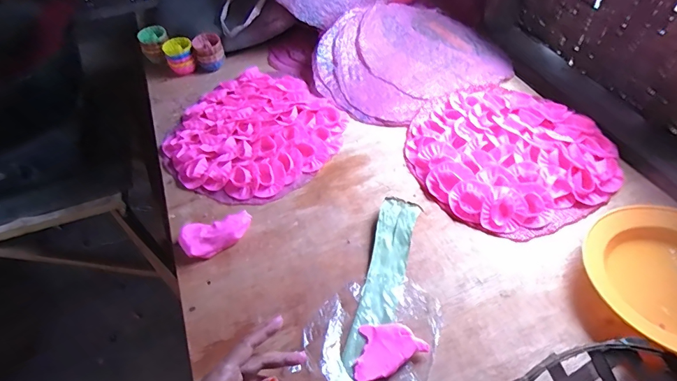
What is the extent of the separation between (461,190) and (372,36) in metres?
0.450

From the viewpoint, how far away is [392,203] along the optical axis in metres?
0.641

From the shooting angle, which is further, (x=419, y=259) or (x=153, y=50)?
(x=153, y=50)

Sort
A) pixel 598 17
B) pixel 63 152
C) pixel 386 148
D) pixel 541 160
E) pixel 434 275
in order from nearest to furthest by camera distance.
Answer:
pixel 434 275 → pixel 541 160 → pixel 386 148 → pixel 598 17 → pixel 63 152

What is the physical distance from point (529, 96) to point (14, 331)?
5.802ft

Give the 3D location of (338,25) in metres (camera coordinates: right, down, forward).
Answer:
(-0.001, -0.364, 0.892)

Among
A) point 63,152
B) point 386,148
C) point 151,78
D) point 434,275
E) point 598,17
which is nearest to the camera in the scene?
point 434,275

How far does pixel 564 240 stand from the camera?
0.607 m

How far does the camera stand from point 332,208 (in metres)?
0.660

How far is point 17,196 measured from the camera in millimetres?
1019

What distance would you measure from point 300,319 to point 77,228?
5.109 ft

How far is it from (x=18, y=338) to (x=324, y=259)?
141.9 cm

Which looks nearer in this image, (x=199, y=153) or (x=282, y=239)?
(x=282, y=239)

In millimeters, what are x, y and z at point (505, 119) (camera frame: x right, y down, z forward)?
(302, -129, 743)

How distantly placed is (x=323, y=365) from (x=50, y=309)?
1436 mm

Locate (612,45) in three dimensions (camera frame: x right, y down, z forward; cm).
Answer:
(54.7, -29.0, 82.9)

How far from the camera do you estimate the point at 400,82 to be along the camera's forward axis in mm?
848

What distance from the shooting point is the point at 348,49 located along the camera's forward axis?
35.14 inches

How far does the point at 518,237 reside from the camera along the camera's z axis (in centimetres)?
61.3

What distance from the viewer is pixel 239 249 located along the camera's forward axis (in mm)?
621

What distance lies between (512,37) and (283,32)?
0.549m

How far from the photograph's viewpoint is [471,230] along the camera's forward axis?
24.68 inches

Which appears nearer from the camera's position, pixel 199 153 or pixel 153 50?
pixel 199 153
